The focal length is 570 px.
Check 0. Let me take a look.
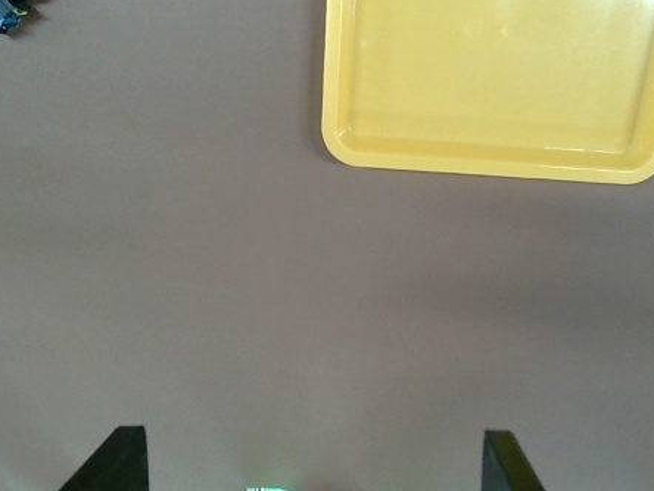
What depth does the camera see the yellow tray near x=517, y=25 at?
Approximately 51.7 cm

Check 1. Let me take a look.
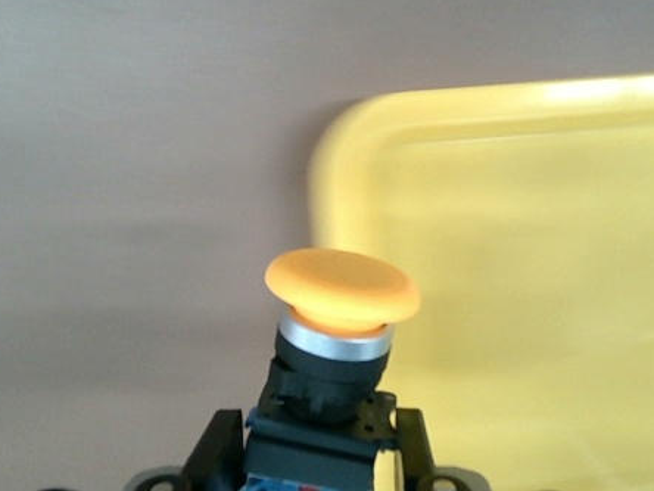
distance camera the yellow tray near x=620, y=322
Approximately 28.4 cm

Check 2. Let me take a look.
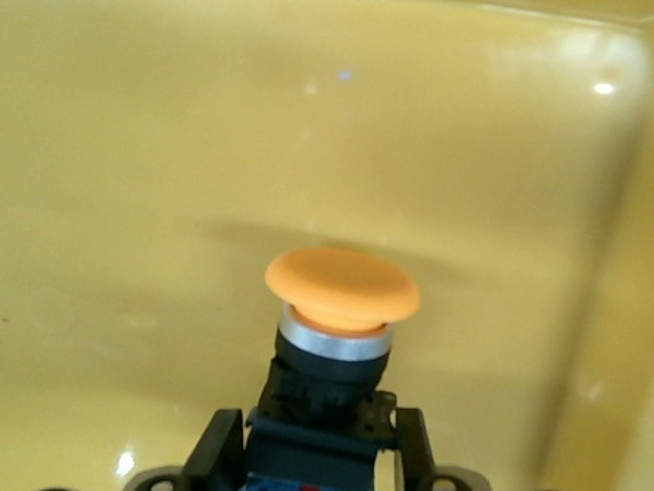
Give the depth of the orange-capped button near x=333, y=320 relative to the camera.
Approximately 13.7 cm

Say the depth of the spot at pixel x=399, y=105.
Approximately 16.0 cm

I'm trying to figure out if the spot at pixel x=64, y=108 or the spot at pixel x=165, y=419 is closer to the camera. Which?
The spot at pixel x=64, y=108

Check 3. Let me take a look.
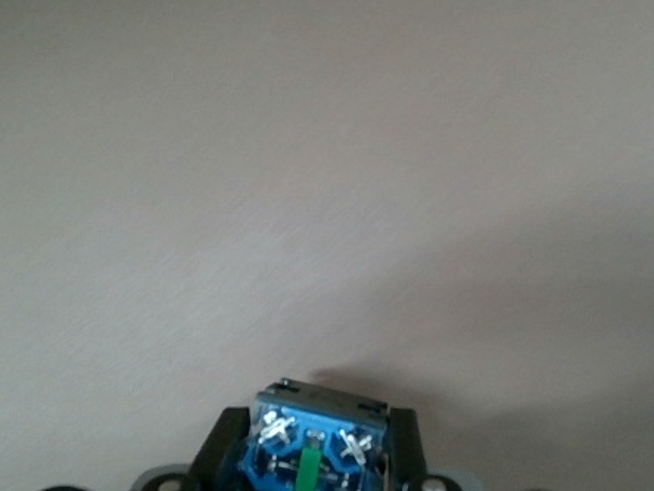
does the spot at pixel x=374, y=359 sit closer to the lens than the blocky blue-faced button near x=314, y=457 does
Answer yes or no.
No

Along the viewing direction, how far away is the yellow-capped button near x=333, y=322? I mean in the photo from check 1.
Approximately 13.7 cm

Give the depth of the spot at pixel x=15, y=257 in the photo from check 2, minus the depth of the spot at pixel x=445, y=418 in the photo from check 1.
-11.4 cm

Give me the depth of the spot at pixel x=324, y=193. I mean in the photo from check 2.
Approximately 17.0 cm

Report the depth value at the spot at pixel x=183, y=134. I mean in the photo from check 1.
Approximately 25.4 cm

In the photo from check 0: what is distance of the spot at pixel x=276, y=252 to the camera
Approximately 61.6 cm

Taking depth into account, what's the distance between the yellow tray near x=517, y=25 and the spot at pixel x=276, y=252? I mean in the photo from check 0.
Approximately 33.0 cm

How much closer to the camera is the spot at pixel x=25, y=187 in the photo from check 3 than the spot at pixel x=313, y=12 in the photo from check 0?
32.0 cm

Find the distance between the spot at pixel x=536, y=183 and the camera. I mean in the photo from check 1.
Approximately 26.3 cm

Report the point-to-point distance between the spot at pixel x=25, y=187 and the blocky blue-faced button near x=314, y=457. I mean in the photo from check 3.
Approximately 14.4 cm

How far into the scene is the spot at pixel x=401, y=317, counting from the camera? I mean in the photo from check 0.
Approximately 63.2 cm

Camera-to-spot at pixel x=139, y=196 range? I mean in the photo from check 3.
Approximately 19.9 cm

